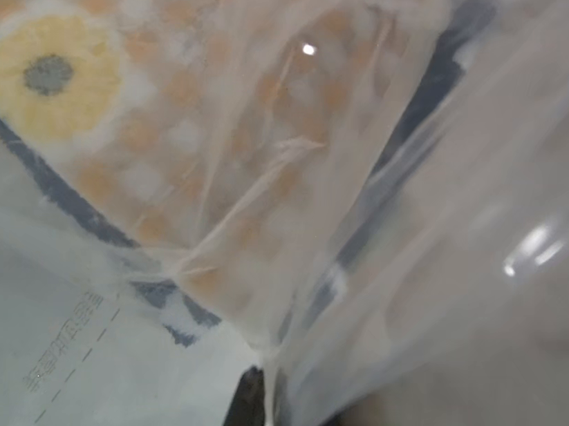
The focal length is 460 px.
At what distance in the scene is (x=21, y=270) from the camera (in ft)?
0.778

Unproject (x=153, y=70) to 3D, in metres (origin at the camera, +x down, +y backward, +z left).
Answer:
(-0.052, -0.173, 0.050)

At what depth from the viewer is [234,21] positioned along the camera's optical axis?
0.600 ft

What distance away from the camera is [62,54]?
0.168 m

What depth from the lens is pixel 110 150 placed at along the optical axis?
0.168m

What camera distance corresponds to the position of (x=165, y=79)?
0.568 ft

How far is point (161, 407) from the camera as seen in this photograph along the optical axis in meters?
0.242

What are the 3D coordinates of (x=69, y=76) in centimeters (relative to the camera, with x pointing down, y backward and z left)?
(-4.8, -16.7, 8.0)

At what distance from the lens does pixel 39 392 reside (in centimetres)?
23.3

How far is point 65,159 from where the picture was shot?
0.545ft

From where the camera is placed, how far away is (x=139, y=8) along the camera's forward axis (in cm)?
17.5
